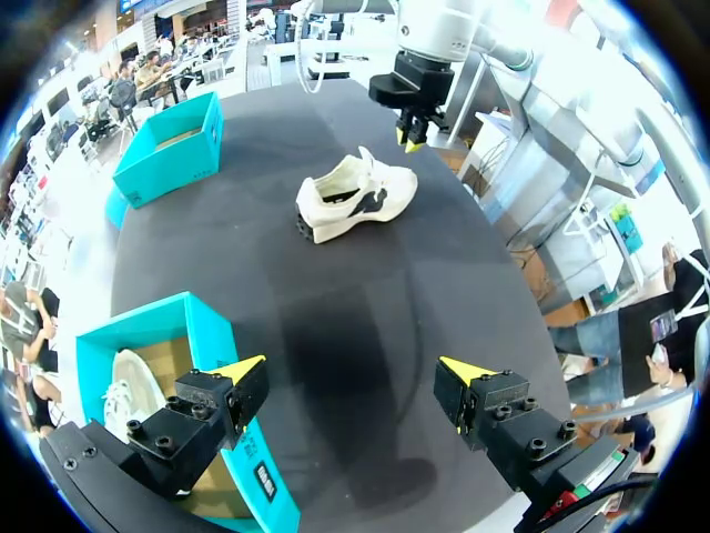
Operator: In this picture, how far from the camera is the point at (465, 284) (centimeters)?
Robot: about 44.4 centimeters
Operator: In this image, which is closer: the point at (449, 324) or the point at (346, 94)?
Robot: the point at (449, 324)
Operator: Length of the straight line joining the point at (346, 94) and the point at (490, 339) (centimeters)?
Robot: about 102.3 centimeters
